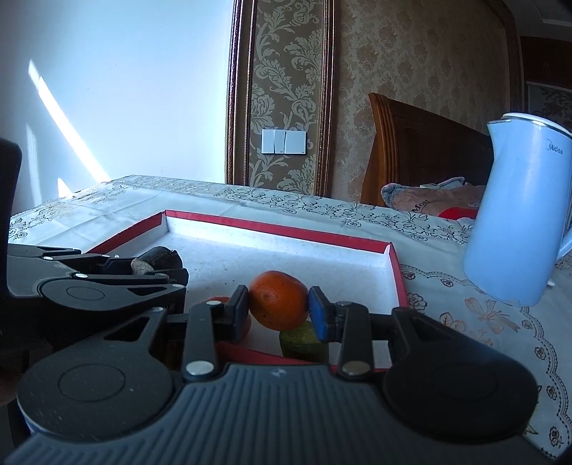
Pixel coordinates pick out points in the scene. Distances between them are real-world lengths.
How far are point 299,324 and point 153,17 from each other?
106.0 cm

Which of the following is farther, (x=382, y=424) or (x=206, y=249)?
(x=206, y=249)

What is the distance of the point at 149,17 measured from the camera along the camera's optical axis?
64.8 centimetres

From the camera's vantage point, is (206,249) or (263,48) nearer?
(206,249)

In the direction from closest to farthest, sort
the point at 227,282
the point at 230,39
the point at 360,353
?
1. the point at 360,353
2. the point at 227,282
3. the point at 230,39

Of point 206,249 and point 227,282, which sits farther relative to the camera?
point 206,249

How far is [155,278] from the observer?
143mm

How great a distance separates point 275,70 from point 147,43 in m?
0.485

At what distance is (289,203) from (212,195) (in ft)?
0.553

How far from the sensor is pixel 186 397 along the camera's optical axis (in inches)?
1.76

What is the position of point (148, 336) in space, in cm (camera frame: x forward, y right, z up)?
(6.6, -3.8, -3.2)

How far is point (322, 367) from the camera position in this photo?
5.7 centimetres

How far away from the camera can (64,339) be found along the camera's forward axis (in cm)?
6.9

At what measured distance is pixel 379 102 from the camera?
102.9cm

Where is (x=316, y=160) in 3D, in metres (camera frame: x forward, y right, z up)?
(1.020, 0.150, 0.262)

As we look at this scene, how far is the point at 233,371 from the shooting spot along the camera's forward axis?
55 millimetres

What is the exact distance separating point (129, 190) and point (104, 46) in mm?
620

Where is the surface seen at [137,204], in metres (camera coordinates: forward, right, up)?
(0.494, -0.290, 0.048)

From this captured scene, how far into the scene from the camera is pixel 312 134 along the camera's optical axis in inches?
38.34

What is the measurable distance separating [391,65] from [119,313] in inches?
55.23

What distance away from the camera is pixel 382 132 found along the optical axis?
1.029 meters

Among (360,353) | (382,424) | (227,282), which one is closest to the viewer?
(382,424)

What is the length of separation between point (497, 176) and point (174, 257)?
0.376 metres
